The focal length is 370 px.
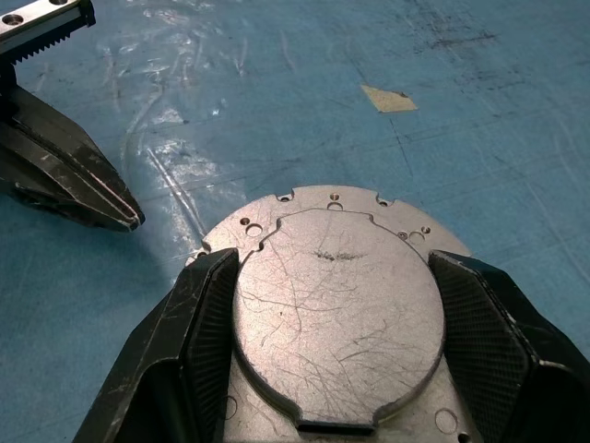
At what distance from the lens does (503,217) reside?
167 mm

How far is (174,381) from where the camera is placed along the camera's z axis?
62 mm

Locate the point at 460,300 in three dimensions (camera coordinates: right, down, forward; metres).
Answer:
(0.039, 0.017, 0.084)

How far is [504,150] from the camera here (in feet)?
0.623

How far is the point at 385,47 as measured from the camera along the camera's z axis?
0.239m

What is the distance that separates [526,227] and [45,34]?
0.215 metres

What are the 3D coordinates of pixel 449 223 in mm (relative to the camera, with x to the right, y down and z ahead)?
(71, -1, 164)

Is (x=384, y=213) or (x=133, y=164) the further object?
(x=133, y=164)

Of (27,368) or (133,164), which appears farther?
(133,164)

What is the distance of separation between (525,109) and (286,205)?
178mm

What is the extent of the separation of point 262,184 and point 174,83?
9.1cm

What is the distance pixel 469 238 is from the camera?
160 mm

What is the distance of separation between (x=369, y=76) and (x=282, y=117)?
0.216ft

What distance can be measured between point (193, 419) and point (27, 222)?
131mm

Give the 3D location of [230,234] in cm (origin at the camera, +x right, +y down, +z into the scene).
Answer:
(-1.8, 0.3, 10.5)

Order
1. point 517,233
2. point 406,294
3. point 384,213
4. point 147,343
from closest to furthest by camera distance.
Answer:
point 147,343, point 406,294, point 384,213, point 517,233

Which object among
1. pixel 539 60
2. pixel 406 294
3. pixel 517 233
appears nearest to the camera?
pixel 406 294

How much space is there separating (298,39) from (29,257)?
200 millimetres

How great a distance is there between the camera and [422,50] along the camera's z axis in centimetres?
23.9

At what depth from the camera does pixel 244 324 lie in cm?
8.2

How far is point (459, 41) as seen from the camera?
24.6 cm

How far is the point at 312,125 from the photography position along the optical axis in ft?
0.637

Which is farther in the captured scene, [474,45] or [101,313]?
[474,45]
